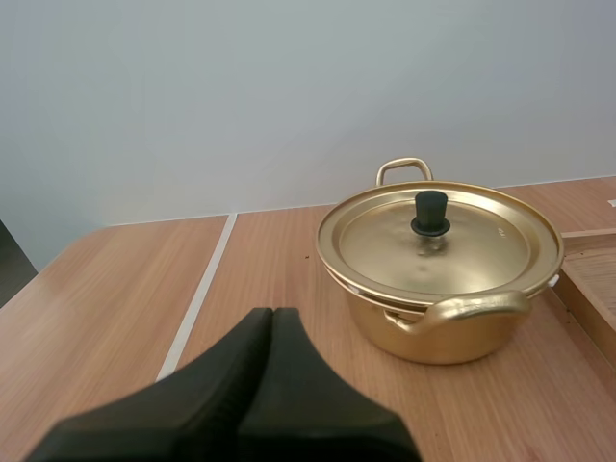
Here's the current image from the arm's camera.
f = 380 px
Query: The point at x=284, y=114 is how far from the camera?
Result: 0.439 meters
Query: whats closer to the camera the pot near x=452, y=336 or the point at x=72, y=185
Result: the pot near x=452, y=336
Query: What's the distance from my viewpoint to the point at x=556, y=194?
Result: 0.444 meters
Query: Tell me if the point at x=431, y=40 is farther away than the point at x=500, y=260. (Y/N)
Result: Y
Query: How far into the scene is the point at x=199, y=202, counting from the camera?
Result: 0.505 meters
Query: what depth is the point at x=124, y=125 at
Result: 0.450 meters
